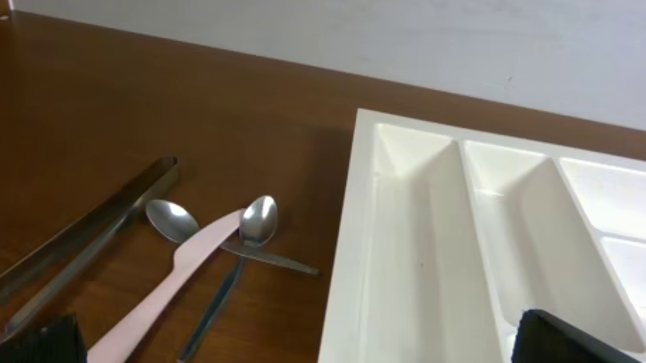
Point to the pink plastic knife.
(161, 293)
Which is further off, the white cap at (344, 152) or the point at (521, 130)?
not in frame
